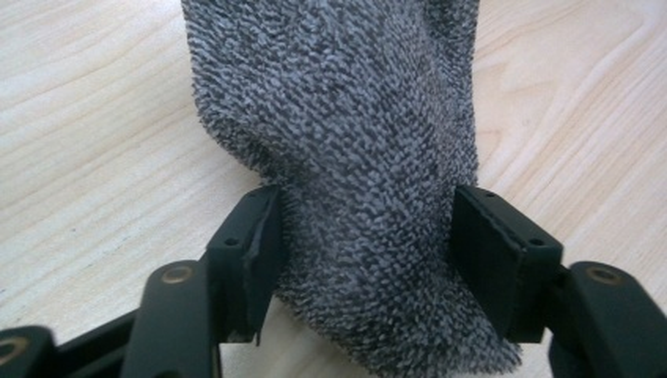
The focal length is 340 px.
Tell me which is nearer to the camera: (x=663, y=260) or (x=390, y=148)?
(x=390, y=148)

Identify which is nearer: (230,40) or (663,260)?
(230,40)

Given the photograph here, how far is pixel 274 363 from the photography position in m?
0.108

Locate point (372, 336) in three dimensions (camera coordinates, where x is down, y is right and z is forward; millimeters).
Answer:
(37, 10, 85)

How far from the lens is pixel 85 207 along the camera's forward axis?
0.118 meters

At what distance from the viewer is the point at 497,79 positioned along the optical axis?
0.501 feet

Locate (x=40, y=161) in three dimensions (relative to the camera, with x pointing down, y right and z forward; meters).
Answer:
(-0.010, -0.105, 0.121)

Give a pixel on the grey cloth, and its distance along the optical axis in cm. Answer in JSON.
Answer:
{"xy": [354, 175], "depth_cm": 8.4}

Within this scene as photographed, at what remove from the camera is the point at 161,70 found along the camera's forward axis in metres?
0.139

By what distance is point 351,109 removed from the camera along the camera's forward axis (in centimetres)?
8.4

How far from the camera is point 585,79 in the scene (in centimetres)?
15.8

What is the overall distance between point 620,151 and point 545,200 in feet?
0.152

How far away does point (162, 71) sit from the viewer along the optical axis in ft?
0.455

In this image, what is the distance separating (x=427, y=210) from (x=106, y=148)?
4.59 inches

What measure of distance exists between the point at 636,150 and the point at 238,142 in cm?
16.7

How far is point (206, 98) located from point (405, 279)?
7.1 centimetres

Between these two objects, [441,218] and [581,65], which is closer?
[441,218]

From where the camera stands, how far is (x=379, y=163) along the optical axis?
8.5 centimetres
